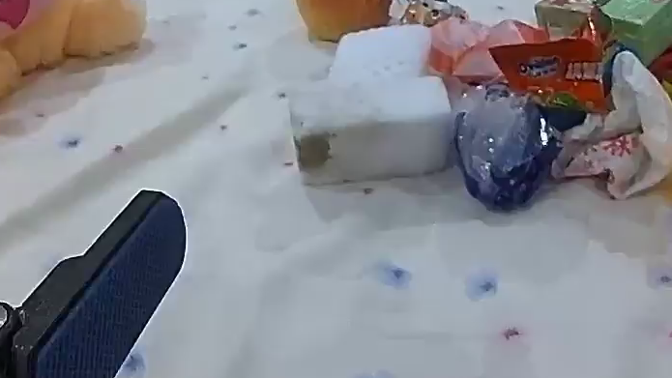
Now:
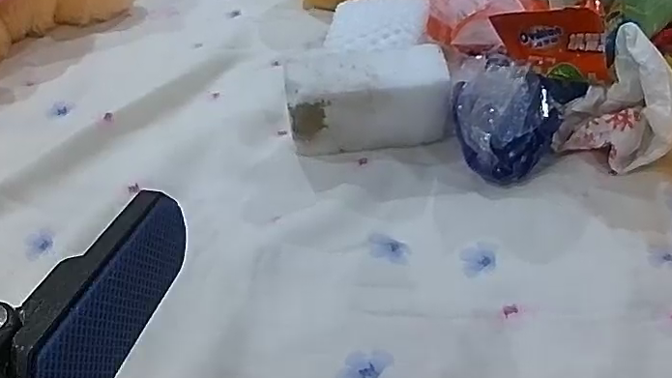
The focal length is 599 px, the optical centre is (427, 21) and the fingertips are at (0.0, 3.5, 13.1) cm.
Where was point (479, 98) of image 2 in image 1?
[479, 128]
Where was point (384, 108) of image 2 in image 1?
[387, 139]
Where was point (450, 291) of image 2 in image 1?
[453, 315]
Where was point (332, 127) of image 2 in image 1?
[336, 158]
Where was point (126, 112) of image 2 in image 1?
[136, 144]
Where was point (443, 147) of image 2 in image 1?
[445, 176]
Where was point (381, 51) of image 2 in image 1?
[384, 83]
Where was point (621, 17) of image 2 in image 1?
[618, 46]
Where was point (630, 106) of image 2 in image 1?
[628, 133]
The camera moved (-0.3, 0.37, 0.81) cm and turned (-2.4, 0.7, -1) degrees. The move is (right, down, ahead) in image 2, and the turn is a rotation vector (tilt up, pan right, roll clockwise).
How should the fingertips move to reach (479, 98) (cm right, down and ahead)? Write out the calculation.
Match in image 1: (479, 128)
Lens distortion: small
Without the rotation = (479, 128) rotated by (2.4, -0.7, 1) degrees = (470, 103)
Parallax in x = 470 - 479 = -9 px, too small to triangulate
Depth by eye ≈ 27.7 cm
Right of the camera = (x - centre x) × depth / focal length = (479 - 427) × 27.7 / 599 = 2.4 cm
Down from the camera = (y - centre y) × depth / focal length = (98 - 21) × 27.7 / 599 = 3.6 cm
Offset = (right, down, depth) - fingertips = (2.4, 3.6, 27.7) - (0.0, 3.5, 13.1) = (2.4, 0.1, 14.6) cm
Would the fingertips close on that exact spot? no
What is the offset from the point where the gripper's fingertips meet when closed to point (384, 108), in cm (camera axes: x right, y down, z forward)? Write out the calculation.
Match in image 1: (387, 139)
Lens distortion: small
Without the rotation = (387, 139) rotated by (2.4, -0.7, 1) degrees = (378, 112)
Parallax in x = 378 - 384 = -6 px, too small to triangulate
Depth by eye ≈ 28.2 cm
Right of the camera = (x - centre x) × depth / focal length = (384 - 427) × 28.2 / 599 = -2.0 cm
Down from the camera = (y - centre y) × depth / focal length = (108 - 21) × 28.2 / 599 = 4.1 cm
Offset = (right, down, depth) - fingertips = (-2.0, 4.1, 28.2) - (0.0, 3.5, 13.1) = (-2.0, 0.6, 15.1) cm
Would the fingertips close on that exact spot? no
